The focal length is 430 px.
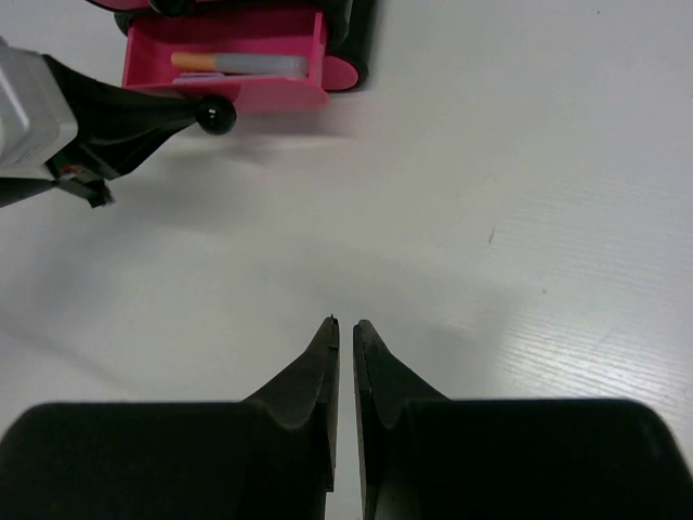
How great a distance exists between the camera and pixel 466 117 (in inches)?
14.04

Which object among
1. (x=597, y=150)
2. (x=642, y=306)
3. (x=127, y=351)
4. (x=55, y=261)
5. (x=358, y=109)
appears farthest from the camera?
(x=55, y=261)

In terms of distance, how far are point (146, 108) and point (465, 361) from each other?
29.4 centimetres

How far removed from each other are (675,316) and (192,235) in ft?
1.34

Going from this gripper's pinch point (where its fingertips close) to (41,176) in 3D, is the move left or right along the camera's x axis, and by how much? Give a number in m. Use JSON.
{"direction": "left", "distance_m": 0.175}

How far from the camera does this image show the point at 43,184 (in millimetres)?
260

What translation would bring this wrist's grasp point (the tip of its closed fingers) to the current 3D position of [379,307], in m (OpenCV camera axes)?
(0.024, 0.013, 0.205)

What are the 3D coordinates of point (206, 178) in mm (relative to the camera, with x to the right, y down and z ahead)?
(-149, -87, 427)

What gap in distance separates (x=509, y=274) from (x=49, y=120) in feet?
0.98

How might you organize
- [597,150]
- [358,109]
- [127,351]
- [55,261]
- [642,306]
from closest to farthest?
1. [642,306]
2. [597,150]
3. [358,109]
4. [127,351]
5. [55,261]

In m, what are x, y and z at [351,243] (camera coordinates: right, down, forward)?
(-0.003, -0.019, 0.370)

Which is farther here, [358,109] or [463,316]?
[358,109]

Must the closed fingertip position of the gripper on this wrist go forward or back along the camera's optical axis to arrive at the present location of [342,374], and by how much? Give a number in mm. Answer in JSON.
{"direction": "back", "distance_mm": 55}

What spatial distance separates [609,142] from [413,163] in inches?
5.90

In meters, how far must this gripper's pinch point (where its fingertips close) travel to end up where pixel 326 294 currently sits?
0.22

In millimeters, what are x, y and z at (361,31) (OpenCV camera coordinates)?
(5, -192, 348)

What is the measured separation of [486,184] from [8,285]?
53.5cm

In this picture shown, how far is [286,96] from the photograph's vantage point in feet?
1.05

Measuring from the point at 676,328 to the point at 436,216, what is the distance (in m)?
0.18

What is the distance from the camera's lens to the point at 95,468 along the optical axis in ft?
0.10

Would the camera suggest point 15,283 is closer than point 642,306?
No

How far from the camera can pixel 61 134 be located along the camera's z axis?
20.0 cm

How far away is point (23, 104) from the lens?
0.585 ft

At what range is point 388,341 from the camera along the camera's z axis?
347mm

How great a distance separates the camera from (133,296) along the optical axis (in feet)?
1.41

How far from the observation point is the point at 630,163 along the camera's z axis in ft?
1.03

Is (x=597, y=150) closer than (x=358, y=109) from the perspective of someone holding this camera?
Yes
